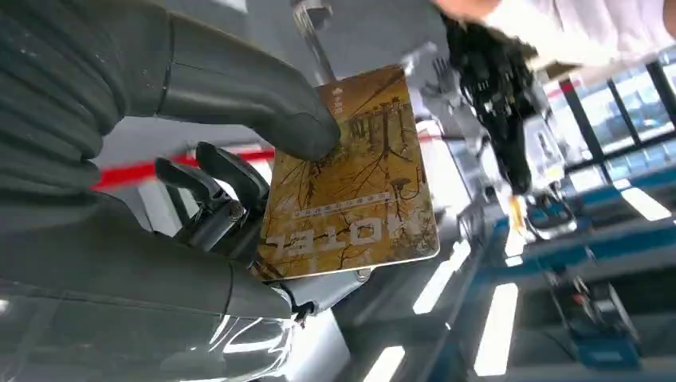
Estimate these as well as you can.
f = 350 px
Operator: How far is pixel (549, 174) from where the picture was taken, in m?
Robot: roughly 1.59 meters
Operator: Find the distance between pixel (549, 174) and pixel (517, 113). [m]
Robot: roughly 0.34 meters
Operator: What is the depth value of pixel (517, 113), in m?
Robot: roughly 1.69 meters
